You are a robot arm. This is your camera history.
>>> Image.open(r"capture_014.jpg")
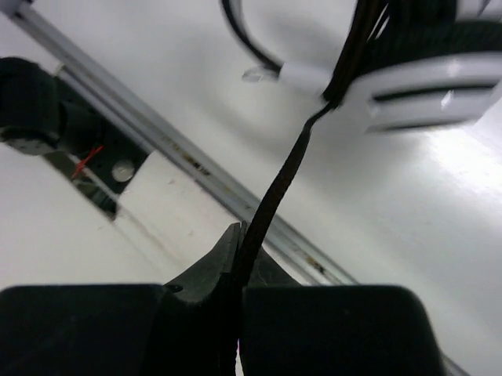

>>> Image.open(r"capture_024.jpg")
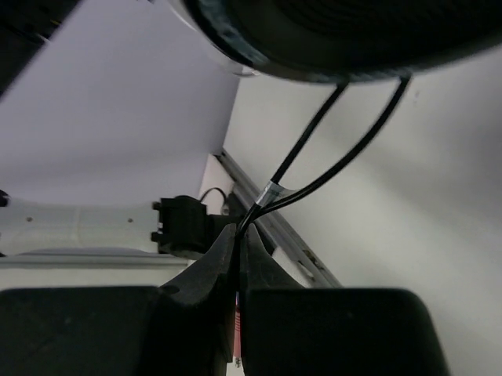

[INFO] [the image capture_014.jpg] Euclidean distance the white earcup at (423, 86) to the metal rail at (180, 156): 11.5 inches
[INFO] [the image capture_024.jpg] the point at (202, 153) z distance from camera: 28.9 inches
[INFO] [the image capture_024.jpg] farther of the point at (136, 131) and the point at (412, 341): the point at (136, 131)
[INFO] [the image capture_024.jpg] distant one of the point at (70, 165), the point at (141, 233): the point at (70, 165)
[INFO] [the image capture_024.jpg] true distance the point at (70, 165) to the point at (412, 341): 29.1 inches
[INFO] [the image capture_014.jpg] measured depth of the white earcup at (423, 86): 6.7 inches
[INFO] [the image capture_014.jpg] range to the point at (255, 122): 14.6 inches
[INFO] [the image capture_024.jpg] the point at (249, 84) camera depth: 22.7 inches
